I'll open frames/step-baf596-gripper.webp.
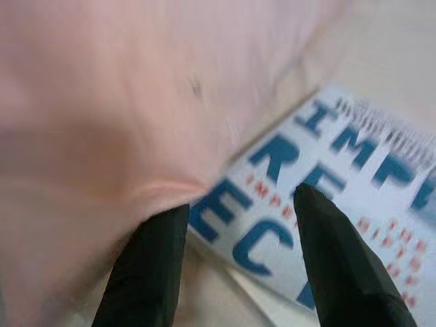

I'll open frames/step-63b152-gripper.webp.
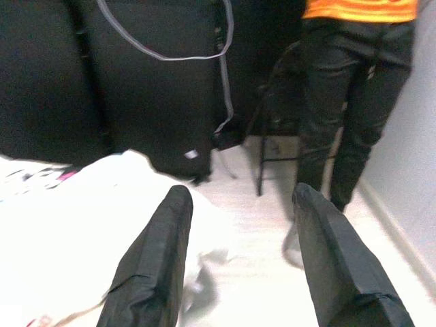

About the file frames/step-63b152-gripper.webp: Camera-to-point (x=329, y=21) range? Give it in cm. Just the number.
79.5
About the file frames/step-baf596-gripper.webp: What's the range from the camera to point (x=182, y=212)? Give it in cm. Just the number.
8.4
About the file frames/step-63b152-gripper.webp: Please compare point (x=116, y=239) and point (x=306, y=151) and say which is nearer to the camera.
point (x=116, y=239)
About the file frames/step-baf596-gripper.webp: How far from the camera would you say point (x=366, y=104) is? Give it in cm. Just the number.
21.0
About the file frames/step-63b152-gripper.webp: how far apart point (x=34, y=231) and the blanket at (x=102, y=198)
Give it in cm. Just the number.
11.9
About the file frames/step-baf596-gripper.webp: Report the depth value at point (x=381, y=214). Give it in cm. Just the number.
15.7
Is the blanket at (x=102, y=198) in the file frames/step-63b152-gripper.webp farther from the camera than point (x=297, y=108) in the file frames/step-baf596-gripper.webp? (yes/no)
yes
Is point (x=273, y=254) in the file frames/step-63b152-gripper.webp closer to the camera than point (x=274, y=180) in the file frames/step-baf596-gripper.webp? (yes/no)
no
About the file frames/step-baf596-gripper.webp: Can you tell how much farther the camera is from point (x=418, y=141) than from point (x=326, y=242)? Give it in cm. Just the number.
12.2
